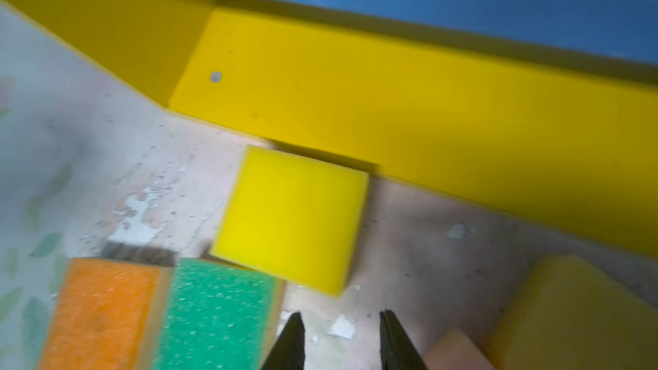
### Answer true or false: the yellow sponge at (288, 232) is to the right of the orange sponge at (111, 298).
true

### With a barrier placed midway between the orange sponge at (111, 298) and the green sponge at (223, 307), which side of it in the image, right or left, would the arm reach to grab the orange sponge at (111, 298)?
left

